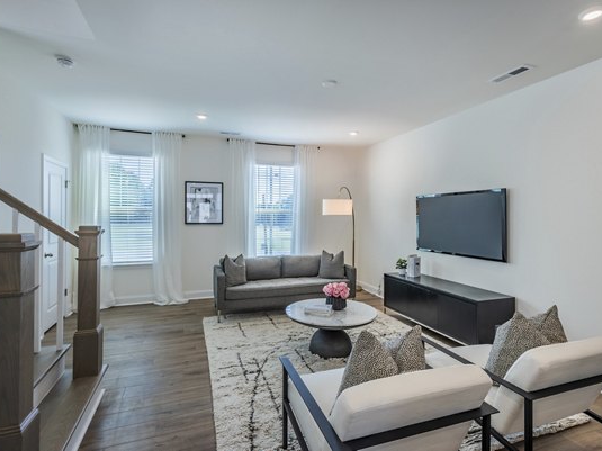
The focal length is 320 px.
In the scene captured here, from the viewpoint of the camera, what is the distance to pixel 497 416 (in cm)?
173

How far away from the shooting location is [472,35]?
7.56ft

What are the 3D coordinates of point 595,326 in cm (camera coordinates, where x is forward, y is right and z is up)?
(269, 249, -86)

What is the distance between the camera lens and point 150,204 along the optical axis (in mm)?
5260

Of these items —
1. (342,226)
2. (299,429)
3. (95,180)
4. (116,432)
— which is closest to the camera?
(299,429)

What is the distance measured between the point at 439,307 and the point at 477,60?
2533 millimetres

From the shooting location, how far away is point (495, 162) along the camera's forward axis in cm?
358

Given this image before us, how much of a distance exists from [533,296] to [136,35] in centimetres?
421

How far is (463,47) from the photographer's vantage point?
2481 mm

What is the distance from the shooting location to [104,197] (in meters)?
4.95

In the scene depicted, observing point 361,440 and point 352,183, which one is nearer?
point 361,440

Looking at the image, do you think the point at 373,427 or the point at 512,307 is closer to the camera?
the point at 373,427

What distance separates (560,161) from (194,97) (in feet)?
12.4

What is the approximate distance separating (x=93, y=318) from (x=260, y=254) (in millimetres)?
3361

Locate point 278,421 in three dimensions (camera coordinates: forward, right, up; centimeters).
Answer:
(224, -16, -137)

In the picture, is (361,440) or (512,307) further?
(512,307)

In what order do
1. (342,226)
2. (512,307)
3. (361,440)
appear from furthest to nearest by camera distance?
1. (342,226)
2. (512,307)
3. (361,440)

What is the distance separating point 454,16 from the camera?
208cm

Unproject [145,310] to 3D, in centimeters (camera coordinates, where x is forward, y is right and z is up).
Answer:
(487, -235, -129)

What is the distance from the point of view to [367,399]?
3.97 ft

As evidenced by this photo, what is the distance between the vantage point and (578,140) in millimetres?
2808

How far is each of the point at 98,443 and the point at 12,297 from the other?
1330mm

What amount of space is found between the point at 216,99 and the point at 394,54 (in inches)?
80.0
